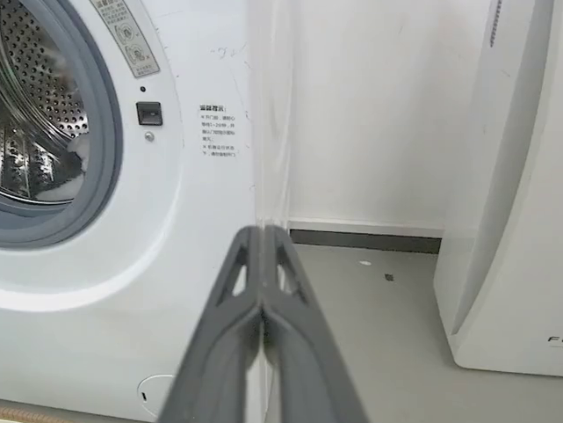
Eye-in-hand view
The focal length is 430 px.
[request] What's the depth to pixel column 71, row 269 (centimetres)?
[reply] ~49.7 centimeters
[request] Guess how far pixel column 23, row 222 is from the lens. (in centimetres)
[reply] ~50.3 centimeters
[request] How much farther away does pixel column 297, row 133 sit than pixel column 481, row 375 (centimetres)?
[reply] ~18.7 centimeters
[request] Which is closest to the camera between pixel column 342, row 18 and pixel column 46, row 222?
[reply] pixel column 46, row 222
